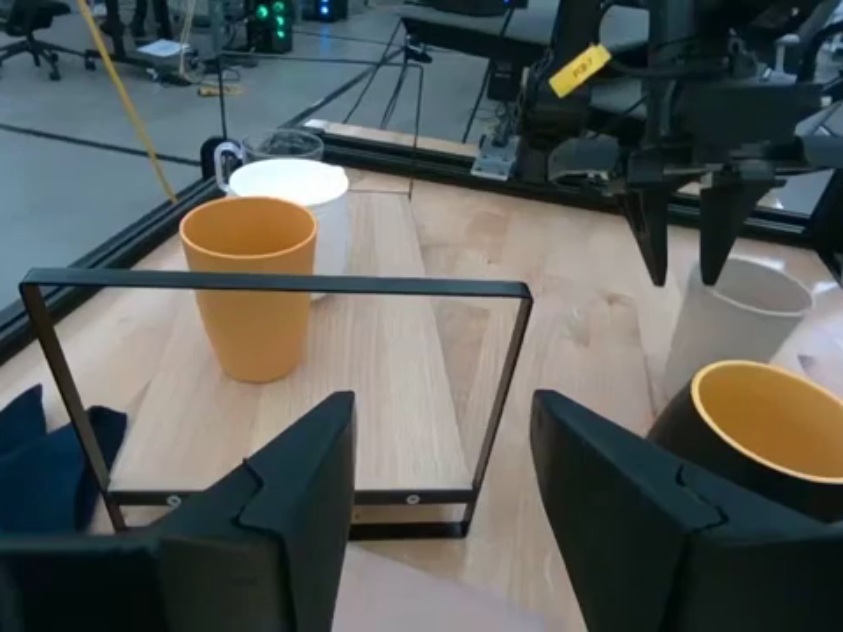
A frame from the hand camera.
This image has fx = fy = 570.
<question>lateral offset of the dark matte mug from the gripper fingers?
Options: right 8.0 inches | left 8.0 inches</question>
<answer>right 8.0 inches</answer>
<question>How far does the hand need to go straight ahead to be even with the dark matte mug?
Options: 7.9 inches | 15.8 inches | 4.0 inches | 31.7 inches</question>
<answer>7.9 inches</answer>
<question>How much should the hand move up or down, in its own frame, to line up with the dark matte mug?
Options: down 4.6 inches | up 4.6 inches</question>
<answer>down 4.6 inches</answer>
